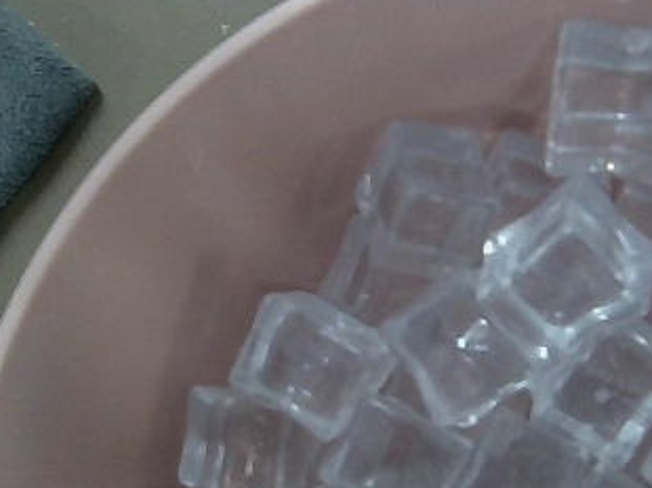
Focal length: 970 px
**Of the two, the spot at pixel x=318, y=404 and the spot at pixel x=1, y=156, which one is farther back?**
The spot at pixel x=1, y=156

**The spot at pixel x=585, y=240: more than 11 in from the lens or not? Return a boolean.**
False

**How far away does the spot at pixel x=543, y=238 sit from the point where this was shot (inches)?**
6.9 in

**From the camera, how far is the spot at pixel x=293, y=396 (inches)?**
7.2 in

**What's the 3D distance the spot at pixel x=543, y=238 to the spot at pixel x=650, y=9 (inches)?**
1.7 in

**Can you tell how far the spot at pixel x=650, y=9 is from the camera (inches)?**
6.7 in

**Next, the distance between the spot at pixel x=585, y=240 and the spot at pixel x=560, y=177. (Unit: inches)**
0.6 in

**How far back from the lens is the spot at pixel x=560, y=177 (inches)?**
7.2 in

